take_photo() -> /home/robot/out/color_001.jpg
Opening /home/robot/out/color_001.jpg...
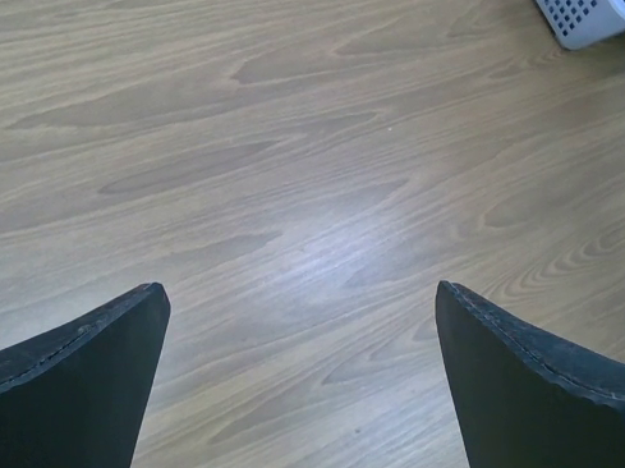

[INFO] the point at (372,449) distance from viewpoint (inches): 16.0
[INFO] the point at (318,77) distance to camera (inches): 19.0
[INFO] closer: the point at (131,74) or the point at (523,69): point at (131,74)
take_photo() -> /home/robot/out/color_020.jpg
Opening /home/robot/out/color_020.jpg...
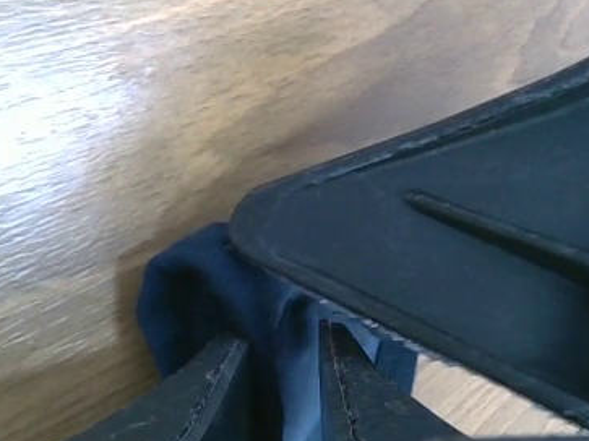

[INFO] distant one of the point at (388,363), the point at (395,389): point at (388,363)
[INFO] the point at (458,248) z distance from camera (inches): 4.3
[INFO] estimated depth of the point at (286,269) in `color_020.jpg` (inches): 4.5
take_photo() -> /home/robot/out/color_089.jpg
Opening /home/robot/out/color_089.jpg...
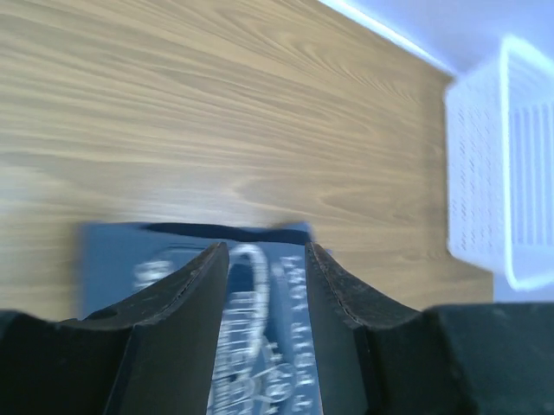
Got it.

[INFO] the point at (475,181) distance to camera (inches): 19.2
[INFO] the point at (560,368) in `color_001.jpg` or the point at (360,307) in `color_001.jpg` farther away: point at (360,307) in `color_001.jpg`
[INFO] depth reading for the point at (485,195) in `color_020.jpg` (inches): 4.4
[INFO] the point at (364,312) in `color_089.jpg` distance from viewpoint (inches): 2.8
